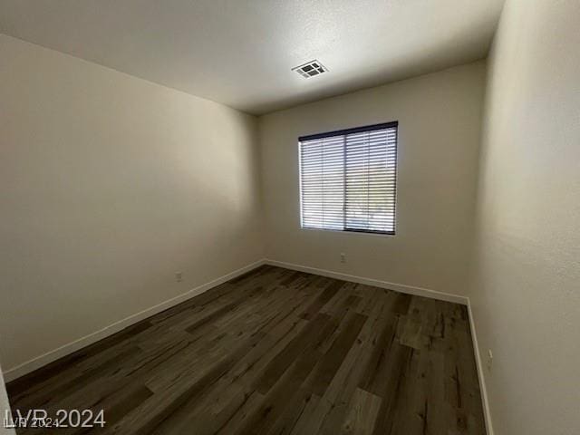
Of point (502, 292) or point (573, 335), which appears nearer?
point (573, 335)

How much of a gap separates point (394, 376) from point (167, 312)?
2.45 metres

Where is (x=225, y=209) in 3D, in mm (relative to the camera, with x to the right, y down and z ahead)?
(-982, -117, 3457)

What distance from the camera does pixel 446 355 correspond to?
186 cm

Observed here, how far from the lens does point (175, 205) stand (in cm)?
282

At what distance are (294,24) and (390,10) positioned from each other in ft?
2.20

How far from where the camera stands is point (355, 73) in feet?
8.16

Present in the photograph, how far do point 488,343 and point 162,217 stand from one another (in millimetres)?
3165

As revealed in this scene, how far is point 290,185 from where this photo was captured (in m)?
3.75

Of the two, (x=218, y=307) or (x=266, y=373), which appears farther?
(x=218, y=307)

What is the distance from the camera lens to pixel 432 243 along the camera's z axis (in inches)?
107

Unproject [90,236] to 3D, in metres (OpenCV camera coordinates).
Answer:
(-1.88, 0.17, 2.15)

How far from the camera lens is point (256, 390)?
1.61 metres

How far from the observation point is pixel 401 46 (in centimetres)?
202

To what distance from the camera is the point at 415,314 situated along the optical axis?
2.44m

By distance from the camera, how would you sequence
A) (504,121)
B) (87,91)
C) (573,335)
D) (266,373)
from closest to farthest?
1. (573,335)
2. (504,121)
3. (266,373)
4. (87,91)

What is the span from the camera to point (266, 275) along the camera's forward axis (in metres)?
3.73

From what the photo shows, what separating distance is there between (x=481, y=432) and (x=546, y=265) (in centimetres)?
122

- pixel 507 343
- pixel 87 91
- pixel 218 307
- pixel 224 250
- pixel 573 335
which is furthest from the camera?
pixel 224 250

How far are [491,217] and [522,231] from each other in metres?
0.78

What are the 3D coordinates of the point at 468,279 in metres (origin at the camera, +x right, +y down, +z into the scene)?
(1.96, 0.68, 2.49)

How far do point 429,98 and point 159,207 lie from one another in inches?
131

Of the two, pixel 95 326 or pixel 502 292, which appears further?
pixel 95 326
